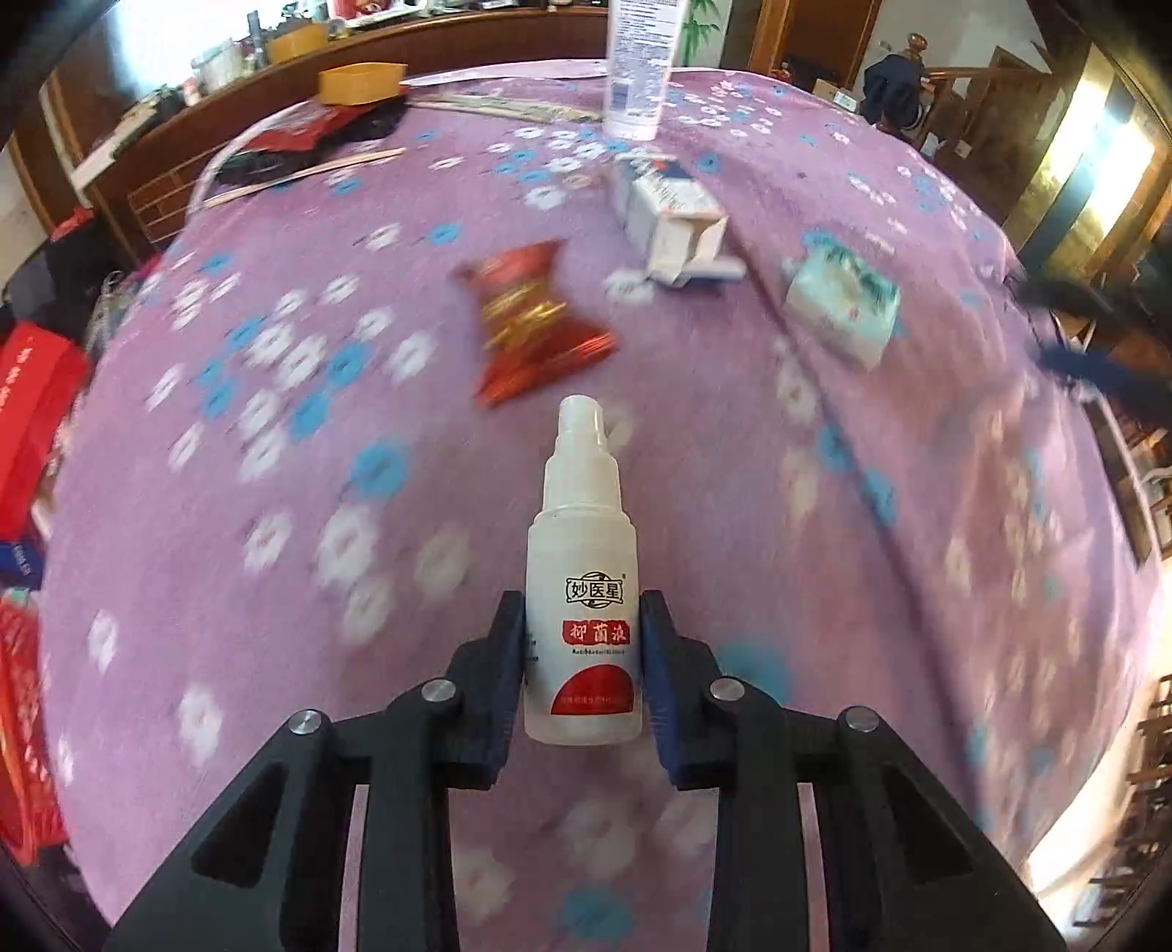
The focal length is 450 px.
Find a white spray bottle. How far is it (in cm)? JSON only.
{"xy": [584, 685], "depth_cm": 9.4}
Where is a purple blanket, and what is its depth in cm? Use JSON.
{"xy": [294, 510], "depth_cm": 14.0}
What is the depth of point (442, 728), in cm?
7.0
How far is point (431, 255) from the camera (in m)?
0.20
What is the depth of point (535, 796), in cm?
10.8
